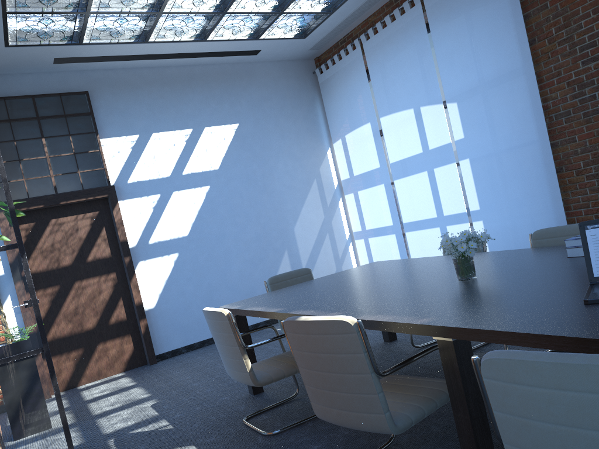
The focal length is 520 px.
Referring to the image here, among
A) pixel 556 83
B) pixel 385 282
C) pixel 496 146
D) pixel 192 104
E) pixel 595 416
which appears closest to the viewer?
pixel 595 416

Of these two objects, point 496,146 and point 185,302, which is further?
point 185,302

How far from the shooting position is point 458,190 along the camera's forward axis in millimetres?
6383

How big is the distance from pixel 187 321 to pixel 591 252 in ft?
19.3

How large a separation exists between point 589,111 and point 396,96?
8.61 feet

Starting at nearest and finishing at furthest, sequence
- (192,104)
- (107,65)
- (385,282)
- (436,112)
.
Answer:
(385,282), (436,112), (107,65), (192,104)

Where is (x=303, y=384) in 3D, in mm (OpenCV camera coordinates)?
(33, 1213, 4495)

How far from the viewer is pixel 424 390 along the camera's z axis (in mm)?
2584

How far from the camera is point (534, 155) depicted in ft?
17.7

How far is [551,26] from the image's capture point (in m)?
5.03

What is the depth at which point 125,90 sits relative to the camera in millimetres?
7085

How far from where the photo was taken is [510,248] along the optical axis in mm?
5905

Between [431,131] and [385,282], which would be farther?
[431,131]

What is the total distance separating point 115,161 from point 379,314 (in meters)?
5.38

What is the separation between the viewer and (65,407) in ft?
18.5

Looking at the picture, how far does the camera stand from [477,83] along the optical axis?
5.82m

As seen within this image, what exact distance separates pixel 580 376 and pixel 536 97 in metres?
4.82

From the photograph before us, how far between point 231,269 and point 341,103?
307 centimetres

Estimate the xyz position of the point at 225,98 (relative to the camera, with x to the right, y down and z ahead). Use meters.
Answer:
(-1.11, -2.20, 7.77)

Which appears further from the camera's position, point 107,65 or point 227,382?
point 107,65

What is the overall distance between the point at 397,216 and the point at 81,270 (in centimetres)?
437

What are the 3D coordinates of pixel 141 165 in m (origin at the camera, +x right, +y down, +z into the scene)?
(-2.16, -1.10, 7.11)

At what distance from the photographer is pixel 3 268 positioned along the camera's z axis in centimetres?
397
